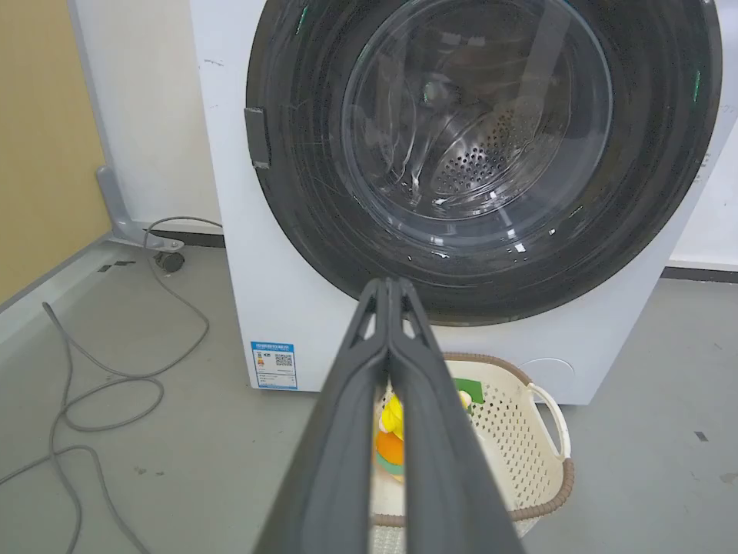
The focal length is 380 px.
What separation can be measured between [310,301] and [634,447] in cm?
61.3

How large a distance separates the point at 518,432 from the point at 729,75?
20.56 inches

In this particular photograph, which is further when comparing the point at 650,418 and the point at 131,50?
the point at 131,50

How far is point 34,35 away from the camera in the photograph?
76.6cm

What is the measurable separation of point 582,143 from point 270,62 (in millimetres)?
366

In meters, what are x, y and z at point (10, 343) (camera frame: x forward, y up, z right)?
(0.818, -0.140, -0.756)

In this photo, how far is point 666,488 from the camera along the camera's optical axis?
56.1 cm

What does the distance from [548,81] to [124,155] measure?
106.6cm

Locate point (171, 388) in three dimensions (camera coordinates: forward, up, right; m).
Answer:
(0.729, -0.209, -0.367)

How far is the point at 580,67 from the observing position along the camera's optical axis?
38.8 cm

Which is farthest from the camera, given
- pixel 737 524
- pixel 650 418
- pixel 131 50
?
pixel 131 50

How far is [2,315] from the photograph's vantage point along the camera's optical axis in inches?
31.72

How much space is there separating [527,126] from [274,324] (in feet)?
1.488

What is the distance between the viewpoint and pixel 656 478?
576 millimetres

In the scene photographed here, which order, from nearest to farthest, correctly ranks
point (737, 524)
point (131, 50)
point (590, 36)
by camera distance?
point (590, 36)
point (737, 524)
point (131, 50)

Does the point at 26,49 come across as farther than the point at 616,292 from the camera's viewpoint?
Yes

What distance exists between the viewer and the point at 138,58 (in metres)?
0.891

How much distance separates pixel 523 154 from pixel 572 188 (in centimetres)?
7.7

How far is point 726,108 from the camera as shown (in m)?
0.371

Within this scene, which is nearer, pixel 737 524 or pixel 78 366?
pixel 737 524

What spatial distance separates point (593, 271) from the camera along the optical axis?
0.462 metres

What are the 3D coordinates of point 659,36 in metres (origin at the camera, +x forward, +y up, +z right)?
(0.325, 0.233, 0.280)

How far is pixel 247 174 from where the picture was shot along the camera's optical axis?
461 mm
